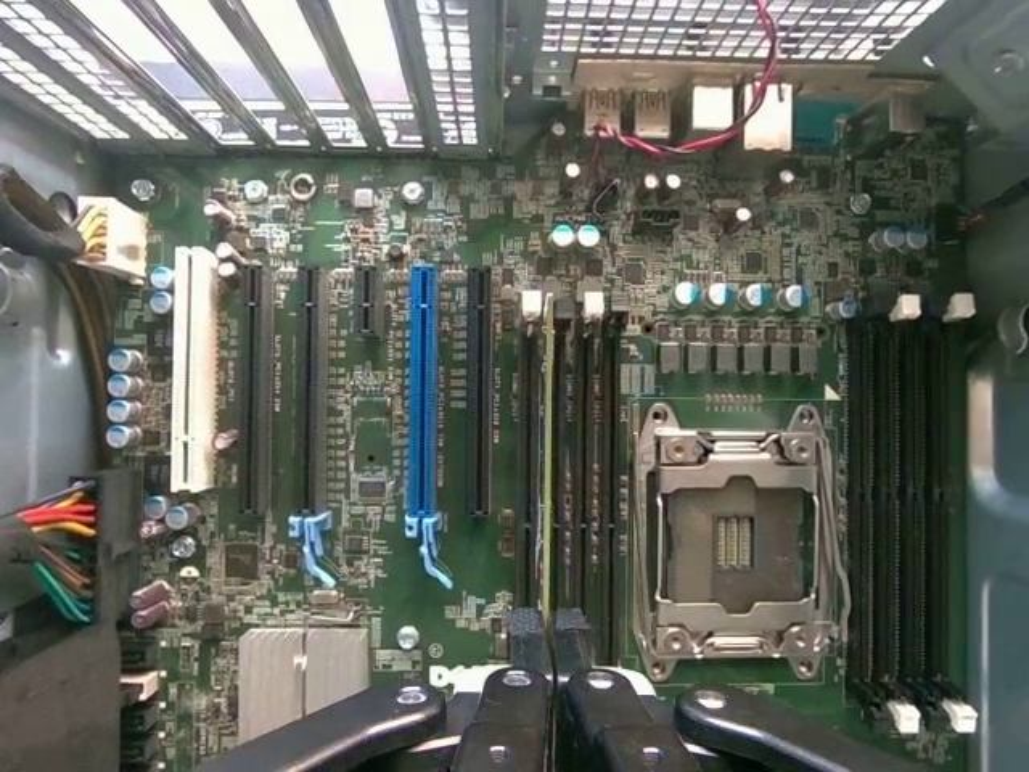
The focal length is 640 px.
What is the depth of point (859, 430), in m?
0.238
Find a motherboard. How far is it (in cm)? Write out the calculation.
Position in the image: (430, 398)
Edges: (118, 449), (959, 446)
Size in pixels = √((959 - 118)² + (449 - 446)²) = 841 px
Real size ≈ 32.0 cm
Distance = focal length · real size / size in pixels = 640 · 32.0 / 841 = 24.4 cm
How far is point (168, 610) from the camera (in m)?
0.232
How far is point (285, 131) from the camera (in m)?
0.220
